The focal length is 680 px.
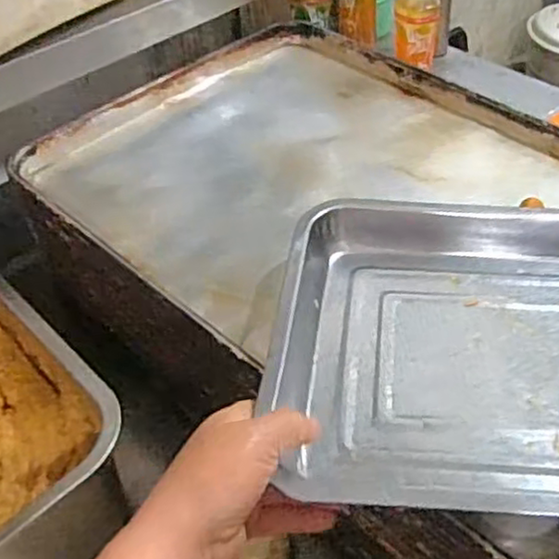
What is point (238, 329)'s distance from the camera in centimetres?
53.9

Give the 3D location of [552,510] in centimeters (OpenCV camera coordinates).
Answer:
(14.6, 12.3, 36.5)

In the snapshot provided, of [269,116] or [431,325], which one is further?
[269,116]

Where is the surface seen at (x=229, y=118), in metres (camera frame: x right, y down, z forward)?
(-0.055, -0.180, 0.758)

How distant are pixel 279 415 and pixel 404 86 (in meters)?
0.491

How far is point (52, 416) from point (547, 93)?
2.714 ft

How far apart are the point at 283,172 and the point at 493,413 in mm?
336

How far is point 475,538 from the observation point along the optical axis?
40.1cm

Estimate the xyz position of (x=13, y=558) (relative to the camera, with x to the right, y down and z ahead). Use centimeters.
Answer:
(-22.0, 23.2, 65.2)

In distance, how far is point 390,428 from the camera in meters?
0.455

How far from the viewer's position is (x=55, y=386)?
0.657 meters

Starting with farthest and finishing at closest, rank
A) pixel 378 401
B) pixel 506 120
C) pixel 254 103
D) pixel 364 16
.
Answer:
pixel 364 16, pixel 254 103, pixel 506 120, pixel 378 401

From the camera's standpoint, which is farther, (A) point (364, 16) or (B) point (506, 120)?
(A) point (364, 16)

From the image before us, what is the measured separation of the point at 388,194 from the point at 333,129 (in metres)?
0.124

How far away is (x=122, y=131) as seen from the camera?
29.20 inches

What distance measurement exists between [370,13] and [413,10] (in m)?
0.194

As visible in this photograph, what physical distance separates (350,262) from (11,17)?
36.6 centimetres

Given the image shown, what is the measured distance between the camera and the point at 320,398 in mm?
470

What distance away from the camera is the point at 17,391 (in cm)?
65.9

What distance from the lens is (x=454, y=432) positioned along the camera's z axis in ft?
1.473

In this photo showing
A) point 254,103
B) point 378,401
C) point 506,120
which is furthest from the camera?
point 254,103

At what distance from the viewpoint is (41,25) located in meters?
0.649
